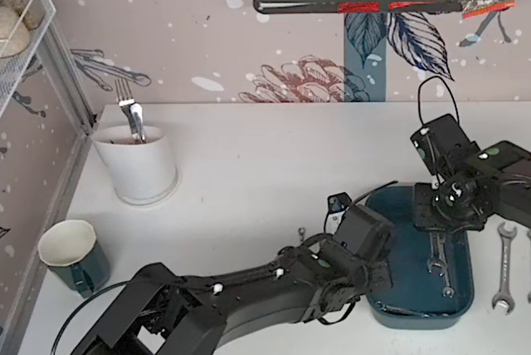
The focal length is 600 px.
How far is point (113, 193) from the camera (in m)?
1.100
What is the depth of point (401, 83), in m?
1.242
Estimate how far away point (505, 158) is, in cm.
69.5
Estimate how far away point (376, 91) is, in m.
1.258
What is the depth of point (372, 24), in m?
1.152
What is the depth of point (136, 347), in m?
0.513
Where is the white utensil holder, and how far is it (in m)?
(143, 174), 1.029 m
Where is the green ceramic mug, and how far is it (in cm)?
(68, 245), 95.0 cm
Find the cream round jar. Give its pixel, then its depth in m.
(1, 31), 0.847 m
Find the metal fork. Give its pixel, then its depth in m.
(132, 108), 1.077 m
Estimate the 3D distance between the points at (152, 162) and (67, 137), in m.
0.330
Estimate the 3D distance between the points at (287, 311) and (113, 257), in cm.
50.3
